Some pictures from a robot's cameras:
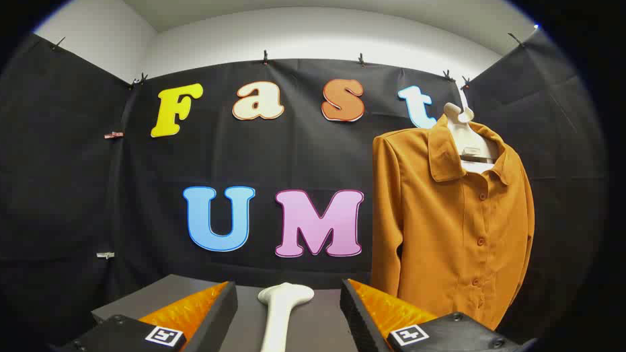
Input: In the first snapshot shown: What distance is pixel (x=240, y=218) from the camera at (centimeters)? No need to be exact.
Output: 87 centimetres
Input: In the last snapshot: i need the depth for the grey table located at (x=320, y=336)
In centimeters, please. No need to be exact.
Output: 26 centimetres
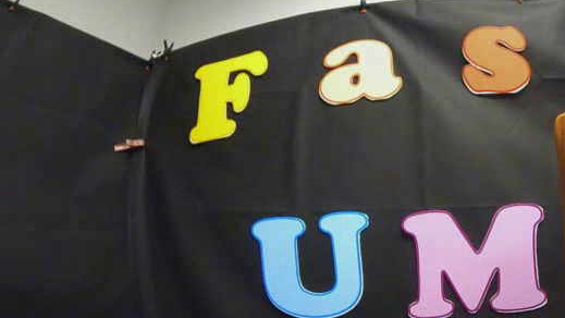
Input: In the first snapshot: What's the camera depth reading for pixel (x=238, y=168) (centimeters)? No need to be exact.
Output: 89 centimetres
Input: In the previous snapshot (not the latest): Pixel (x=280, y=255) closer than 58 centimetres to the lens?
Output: no
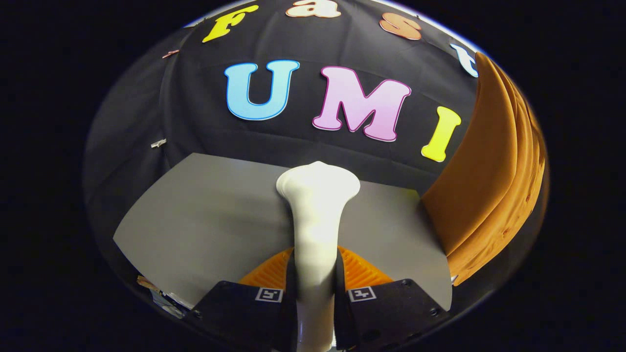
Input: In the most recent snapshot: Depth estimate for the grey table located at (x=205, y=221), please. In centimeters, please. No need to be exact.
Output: 16 centimetres
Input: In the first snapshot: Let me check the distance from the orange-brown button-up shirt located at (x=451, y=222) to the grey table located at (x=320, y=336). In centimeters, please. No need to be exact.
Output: 32 centimetres
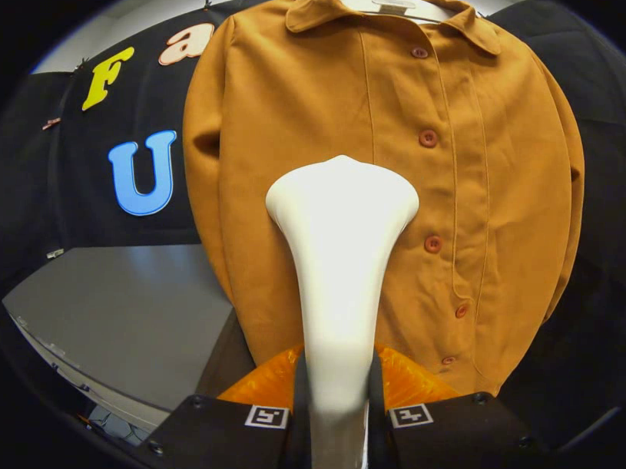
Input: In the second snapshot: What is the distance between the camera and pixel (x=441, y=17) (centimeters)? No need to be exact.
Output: 92 centimetres
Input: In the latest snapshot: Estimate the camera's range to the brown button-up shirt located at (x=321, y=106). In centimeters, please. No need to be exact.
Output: 18 centimetres
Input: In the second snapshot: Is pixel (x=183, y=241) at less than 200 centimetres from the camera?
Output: yes
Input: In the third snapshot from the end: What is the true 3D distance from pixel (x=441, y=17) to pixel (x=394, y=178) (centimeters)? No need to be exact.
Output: 58 centimetres
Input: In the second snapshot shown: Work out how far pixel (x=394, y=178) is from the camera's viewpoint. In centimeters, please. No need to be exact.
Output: 87 centimetres
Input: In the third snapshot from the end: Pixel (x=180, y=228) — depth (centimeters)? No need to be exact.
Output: 107 centimetres
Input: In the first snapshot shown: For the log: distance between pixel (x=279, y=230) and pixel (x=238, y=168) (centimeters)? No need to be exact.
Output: 34 centimetres
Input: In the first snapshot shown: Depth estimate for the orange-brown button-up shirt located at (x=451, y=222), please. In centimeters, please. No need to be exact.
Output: 34 centimetres
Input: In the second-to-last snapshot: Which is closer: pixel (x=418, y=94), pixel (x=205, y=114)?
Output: pixel (x=418, y=94)
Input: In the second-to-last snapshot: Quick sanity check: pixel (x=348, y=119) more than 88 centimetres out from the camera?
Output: no
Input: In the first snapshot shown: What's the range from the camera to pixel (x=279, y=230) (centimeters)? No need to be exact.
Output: 88 centimetres
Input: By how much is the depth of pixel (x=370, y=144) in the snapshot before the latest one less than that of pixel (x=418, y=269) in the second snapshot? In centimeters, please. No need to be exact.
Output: 13 centimetres
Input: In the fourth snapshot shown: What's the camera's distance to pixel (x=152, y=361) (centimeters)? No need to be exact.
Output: 14 centimetres
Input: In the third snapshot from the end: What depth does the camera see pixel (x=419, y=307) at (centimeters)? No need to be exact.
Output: 77 centimetres
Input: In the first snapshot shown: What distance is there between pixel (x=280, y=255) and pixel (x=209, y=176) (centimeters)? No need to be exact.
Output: 49 centimetres
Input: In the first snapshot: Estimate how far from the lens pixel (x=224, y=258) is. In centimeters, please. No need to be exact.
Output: 84 centimetres
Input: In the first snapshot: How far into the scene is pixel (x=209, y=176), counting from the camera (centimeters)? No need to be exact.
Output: 87 centimetres
